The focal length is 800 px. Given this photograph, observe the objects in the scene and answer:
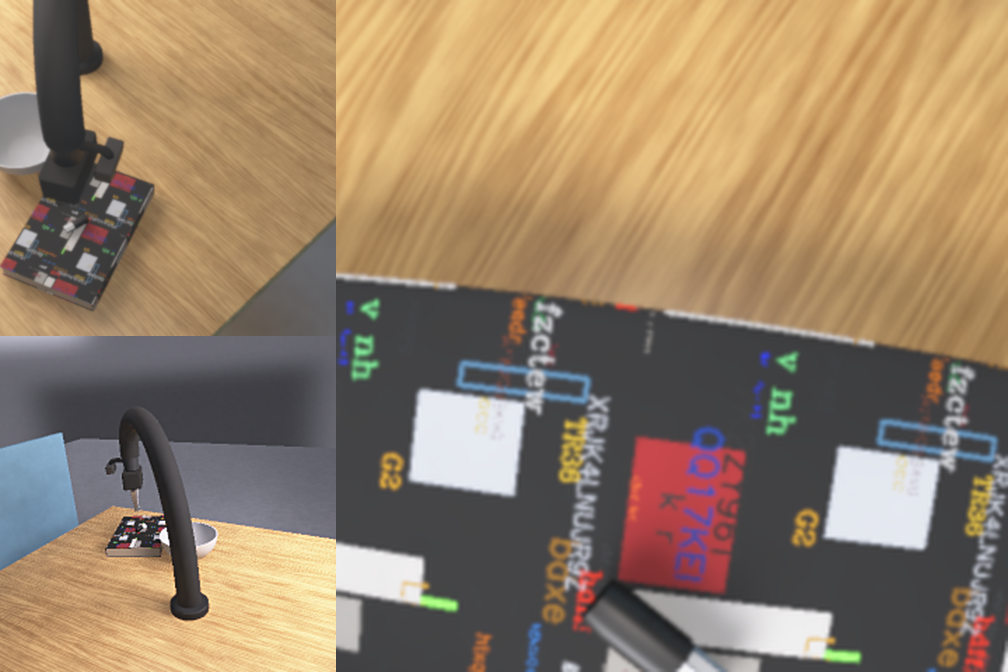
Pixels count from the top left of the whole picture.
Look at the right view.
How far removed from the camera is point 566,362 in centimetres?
20.2

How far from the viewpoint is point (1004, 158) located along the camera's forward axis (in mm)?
239

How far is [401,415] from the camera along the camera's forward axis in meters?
0.200

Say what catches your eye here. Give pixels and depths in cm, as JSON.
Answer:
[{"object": "book", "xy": [664, 480], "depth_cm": 20.1}, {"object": "plug", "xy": [656, 648], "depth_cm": 18.4}]

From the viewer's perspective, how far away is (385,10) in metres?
0.237

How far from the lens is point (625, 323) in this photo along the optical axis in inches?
8.00

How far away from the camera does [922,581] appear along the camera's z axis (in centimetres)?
20.1

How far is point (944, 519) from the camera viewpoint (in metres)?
0.202
